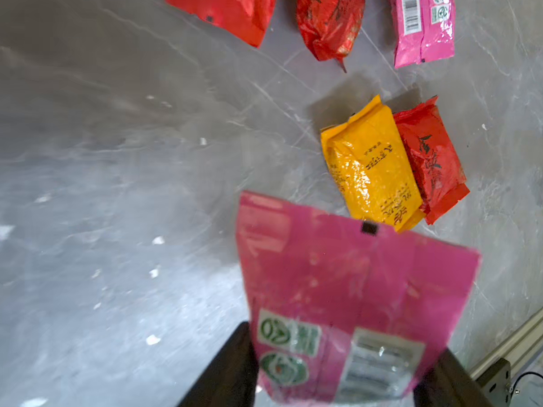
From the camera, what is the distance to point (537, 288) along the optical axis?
40.9cm

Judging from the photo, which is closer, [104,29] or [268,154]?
[104,29]

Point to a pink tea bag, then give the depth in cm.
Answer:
(353,295), 6.7 cm

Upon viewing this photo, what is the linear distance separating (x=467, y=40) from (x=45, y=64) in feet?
1.117

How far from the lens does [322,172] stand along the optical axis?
0.753ft

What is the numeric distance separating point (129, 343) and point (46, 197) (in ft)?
0.289

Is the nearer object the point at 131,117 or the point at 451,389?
the point at 451,389

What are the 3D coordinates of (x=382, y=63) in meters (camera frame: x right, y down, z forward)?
(0.094, -0.111, 0.233)

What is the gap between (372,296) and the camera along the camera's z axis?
2.59 inches

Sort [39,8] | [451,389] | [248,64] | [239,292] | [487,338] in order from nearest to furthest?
[451,389]
[39,8]
[248,64]
[239,292]
[487,338]

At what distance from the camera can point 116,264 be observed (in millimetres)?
190

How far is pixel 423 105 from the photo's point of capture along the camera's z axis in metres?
0.236

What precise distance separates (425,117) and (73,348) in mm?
275

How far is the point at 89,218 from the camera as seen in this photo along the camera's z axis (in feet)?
0.593

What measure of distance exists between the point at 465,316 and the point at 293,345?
1.174 ft

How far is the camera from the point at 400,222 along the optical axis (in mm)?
231

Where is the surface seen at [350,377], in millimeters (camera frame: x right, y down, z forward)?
(20, 40, 77)

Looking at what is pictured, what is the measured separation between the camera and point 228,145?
199 mm
